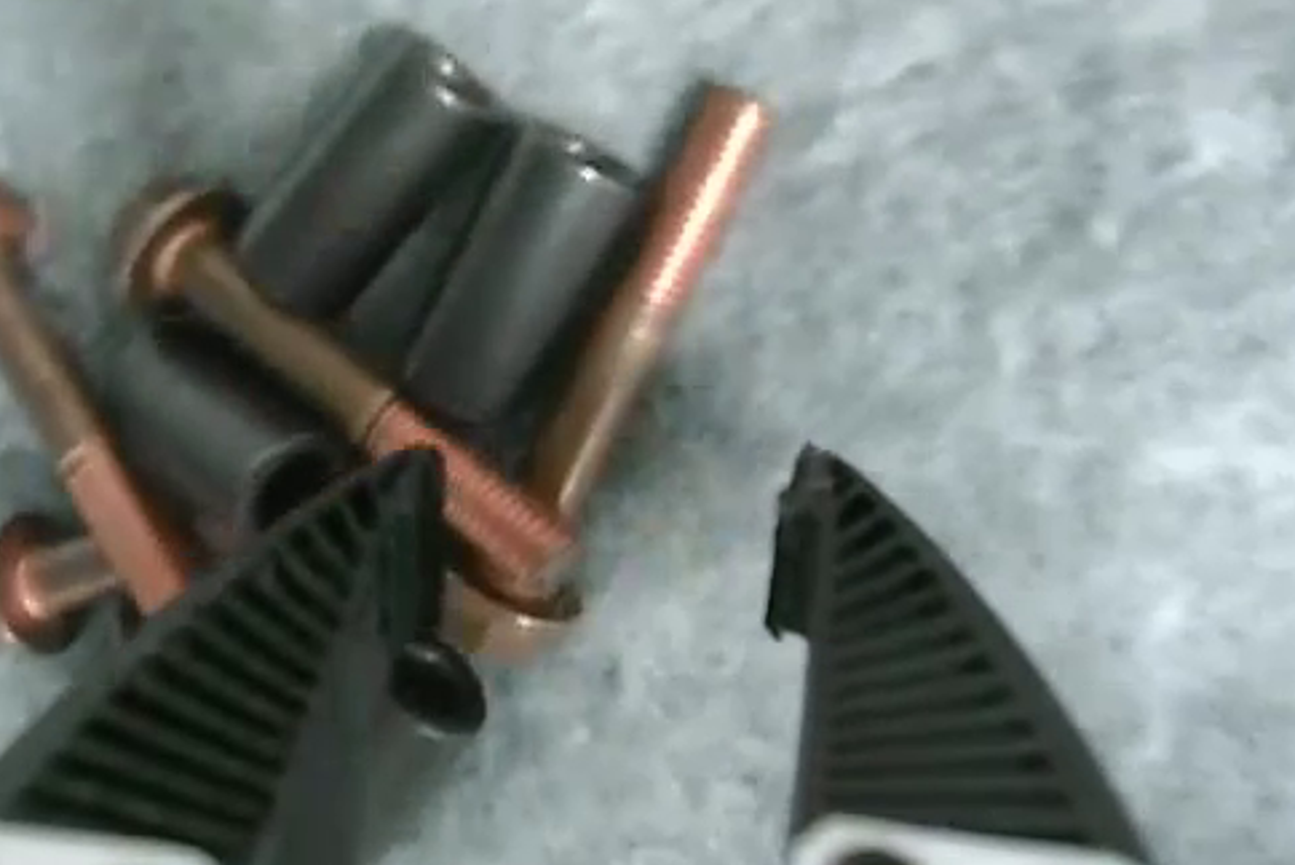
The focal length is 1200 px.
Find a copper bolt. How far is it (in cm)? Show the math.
Location: (169, 245)
Opposite edges: (132, 210), (541, 593)
Apparent size = sqrt((541 - 132)^2 + (593 - 210)^2) = 560 px
Real size ≈ 7.4 cm
Depth = focal length * real size / apparent size = 1200 * 7.4 / 560 = 15.9 cm
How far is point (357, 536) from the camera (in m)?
0.112
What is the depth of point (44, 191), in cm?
18.3
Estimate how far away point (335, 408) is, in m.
0.150
